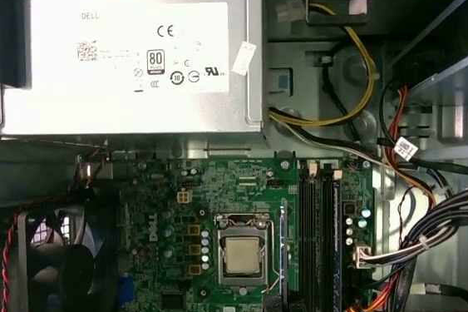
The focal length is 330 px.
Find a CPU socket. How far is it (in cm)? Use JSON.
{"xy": [244, 234], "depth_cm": 29.6}
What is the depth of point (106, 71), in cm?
16.0
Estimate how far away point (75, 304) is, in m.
0.207
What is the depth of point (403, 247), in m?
0.245
